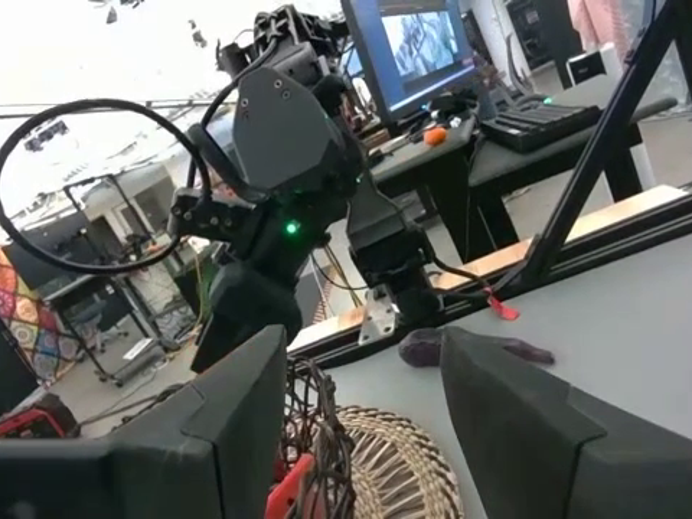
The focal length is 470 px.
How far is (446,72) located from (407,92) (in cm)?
25.0

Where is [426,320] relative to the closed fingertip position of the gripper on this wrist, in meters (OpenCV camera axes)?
(0.092, 0.054, 0.463)

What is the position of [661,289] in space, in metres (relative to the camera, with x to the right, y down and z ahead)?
(0.289, 0.027, 0.441)

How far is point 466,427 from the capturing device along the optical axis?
0.304 feet

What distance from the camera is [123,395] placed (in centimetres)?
343.5

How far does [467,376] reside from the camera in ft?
0.299

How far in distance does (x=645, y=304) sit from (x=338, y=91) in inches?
13.13

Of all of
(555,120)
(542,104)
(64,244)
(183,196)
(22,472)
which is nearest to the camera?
(22,472)

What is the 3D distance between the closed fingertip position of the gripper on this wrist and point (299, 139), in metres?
0.192

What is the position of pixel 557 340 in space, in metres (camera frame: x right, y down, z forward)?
(0.196, 0.076, 0.442)

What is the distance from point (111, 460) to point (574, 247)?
59.6 centimetres

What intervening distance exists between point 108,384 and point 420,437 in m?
4.111

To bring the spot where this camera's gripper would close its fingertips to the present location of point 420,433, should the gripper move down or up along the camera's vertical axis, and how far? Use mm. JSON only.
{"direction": "down", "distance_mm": 130}

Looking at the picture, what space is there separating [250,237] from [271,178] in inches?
2.89

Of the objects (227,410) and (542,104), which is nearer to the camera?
(227,410)

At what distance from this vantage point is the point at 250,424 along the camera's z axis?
0.236ft

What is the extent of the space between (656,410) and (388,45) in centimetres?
75.9

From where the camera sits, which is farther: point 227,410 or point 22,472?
point 227,410

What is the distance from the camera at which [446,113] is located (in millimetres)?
1189

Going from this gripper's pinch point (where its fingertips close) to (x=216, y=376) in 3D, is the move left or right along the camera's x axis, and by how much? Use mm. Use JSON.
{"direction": "left", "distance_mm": 26}

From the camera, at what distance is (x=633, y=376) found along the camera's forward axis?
0.363 m

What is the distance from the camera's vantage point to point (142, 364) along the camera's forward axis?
12.364ft

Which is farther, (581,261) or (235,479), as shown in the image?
(581,261)

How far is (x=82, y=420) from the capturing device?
336.8 centimetres

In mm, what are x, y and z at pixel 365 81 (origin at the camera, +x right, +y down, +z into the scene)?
(33, -312, 822)

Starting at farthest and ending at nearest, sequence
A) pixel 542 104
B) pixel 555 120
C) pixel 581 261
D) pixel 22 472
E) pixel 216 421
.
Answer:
1. pixel 542 104
2. pixel 555 120
3. pixel 581 261
4. pixel 216 421
5. pixel 22 472

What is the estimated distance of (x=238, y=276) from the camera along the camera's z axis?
0.292m
